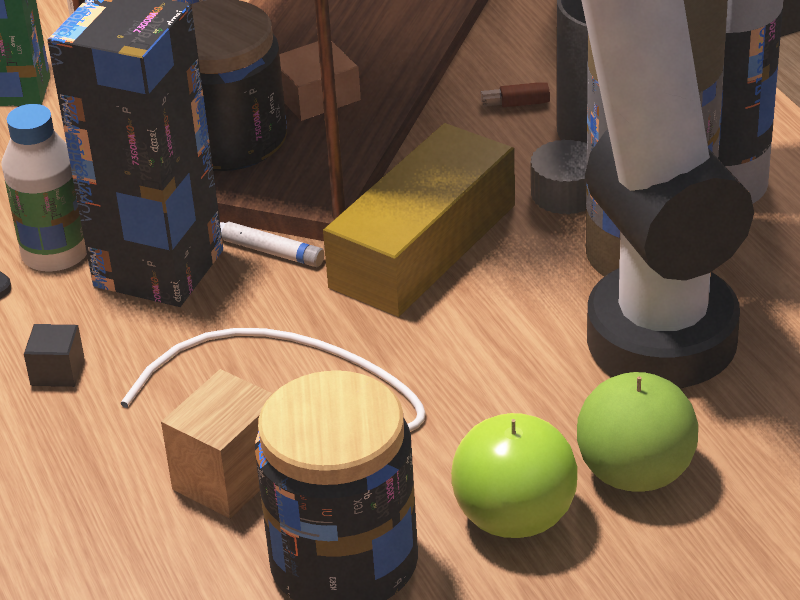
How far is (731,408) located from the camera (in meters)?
1.315

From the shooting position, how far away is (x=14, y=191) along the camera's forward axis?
4.653 ft

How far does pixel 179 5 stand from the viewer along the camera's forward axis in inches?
52.48

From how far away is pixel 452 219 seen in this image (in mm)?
1415

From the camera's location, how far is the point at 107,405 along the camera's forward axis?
4.415 feet

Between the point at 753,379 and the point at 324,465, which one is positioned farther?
the point at 753,379

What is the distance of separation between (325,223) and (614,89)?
1.041 feet

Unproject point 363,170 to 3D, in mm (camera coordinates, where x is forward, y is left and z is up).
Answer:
(1502, 27, 94)

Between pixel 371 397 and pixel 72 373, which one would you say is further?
pixel 72 373

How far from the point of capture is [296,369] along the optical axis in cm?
136.4

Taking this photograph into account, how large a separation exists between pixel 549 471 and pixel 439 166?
316 millimetres

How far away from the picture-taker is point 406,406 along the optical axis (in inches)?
52.41

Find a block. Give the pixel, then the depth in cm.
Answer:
(216, 443), 122.9 cm

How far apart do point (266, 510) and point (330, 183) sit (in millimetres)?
326

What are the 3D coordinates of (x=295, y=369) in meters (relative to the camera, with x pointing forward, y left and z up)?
(1.364, 0.069, -0.046)

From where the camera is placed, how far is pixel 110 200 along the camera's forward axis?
1.379 m

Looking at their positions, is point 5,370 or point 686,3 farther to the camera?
point 5,370

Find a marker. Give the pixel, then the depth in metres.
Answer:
(272, 244), 1.449 metres

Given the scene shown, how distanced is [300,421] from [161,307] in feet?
0.975
